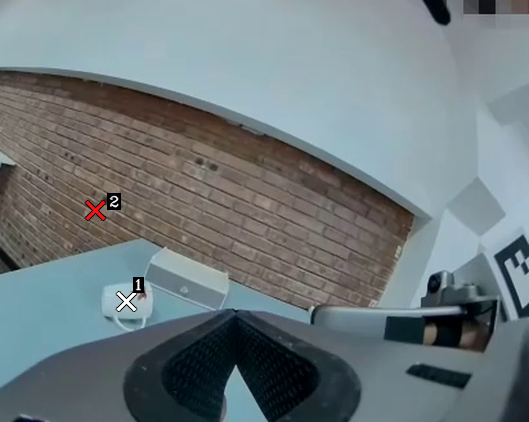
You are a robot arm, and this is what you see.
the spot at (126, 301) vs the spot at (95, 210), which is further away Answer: the spot at (95, 210)
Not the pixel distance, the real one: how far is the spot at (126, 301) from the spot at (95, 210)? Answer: 76.6 centimeters
